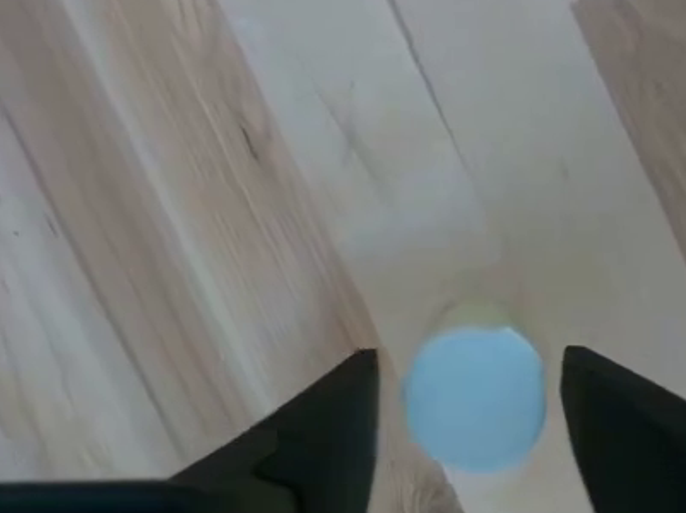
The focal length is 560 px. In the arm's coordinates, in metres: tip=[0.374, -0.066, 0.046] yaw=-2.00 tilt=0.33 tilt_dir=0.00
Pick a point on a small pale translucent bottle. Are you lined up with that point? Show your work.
Small pale translucent bottle: at (473, 383)
Spot straight below the gripper: (470, 374)
Offset right in the image ≈ 0.001 m
Offset up in the image ≈ 0.000 m
Image right, in the arm's axes = (cos(yaw), sin(yaw)) = (cos(-2.00), sin(-2.00)) = (-0.416, -0.909)
Image up, in the arm's axes = (-sin(yaw), cos(yaw)) = (0.909, -0.416)
Move = offset right × image right + offset up × image up = 0.001 × (-0.416, -0.909) + 0.000 × (0.909, -0.416) = (0.000, -0.001) m
Goal = tip + move = (0.374, -0.066) + (0.000, -0.001) = (0.374, -0.067) m
Distance to move = √(0.000² + (-0.001)²) = 0.001 m
Lined up (within 0.02 m)? 0.001 < 0.02, so yes
